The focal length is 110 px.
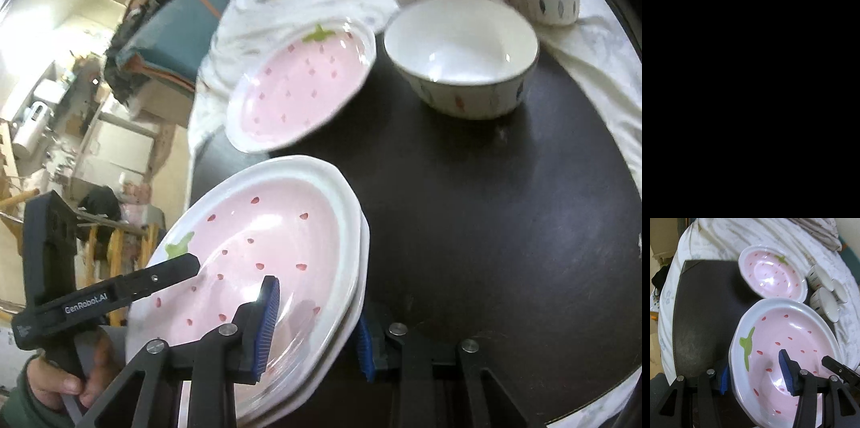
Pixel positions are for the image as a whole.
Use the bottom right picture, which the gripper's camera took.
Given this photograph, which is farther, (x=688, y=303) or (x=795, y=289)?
(x=795, y=289)

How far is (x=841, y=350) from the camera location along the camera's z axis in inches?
12.29

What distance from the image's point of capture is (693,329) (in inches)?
6.58

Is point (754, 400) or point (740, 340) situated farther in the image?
point (740, 340)

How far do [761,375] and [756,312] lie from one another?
7.8cm

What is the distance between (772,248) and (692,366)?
1.173ft

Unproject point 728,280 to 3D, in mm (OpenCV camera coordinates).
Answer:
(-57, -92, 216)

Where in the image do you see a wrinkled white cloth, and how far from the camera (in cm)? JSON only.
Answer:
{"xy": [721, 238], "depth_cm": 23.7}

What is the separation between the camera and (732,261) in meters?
0.232

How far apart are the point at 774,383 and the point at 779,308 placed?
0.102 m

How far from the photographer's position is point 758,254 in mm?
249

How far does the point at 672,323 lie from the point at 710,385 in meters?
0.155

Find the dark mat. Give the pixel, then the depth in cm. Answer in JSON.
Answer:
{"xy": [704, 309], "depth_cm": 18.2}

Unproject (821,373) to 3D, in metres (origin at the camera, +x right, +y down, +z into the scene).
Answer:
(0.109, 0.083, 0.138)

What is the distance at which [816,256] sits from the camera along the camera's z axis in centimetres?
42.0

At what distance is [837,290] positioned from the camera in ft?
1.040

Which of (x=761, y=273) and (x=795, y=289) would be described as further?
(x=795, y=289)

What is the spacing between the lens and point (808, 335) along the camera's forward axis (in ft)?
0.554

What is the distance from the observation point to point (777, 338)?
0.495ft

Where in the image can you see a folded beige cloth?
(817, 228)
